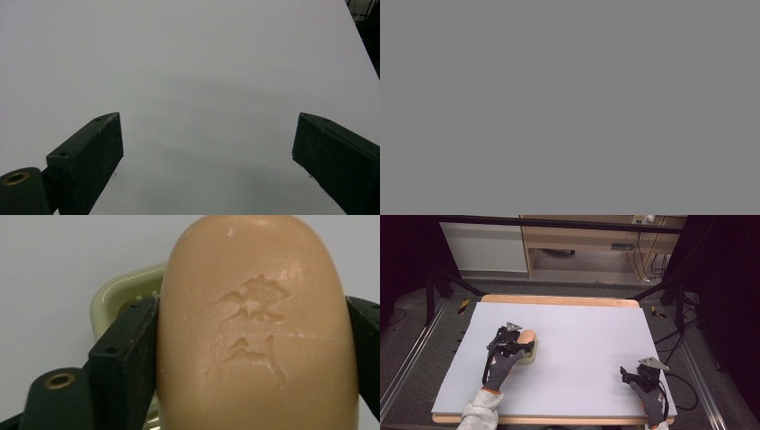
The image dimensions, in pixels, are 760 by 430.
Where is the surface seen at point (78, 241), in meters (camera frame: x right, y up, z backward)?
(-0.076, 0.056, -0.219)

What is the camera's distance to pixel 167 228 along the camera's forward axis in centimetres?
22.1

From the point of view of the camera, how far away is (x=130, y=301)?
6.70 inches

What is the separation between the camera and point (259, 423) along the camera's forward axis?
70 millimetres

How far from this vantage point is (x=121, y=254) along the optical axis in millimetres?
213

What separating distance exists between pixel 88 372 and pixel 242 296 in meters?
0.040

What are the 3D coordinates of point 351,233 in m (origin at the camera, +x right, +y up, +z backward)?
(0.118, 0.065, -0.213)

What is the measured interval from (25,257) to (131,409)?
0.182 meters

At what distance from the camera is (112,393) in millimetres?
70

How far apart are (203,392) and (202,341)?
0.039 ft

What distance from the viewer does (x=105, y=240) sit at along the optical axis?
8.62 inches

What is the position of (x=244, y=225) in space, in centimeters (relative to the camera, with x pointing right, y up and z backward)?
(1.5, 2.7, -8.4)

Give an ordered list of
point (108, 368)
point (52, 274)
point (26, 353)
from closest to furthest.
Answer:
point (108, 368) → point (26, 353) → point (52, 274)

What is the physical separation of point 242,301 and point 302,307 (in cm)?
1.5

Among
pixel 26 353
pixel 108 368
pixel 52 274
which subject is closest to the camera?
pixel 108 368

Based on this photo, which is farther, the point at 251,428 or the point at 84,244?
the point at 84,244

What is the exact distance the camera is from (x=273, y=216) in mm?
86

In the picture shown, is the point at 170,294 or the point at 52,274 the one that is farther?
the point at 52,274

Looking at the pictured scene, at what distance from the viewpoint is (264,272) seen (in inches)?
3.10

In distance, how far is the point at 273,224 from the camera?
84mm

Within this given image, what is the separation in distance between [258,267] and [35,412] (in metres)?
0.058

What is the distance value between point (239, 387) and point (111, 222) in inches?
7.45
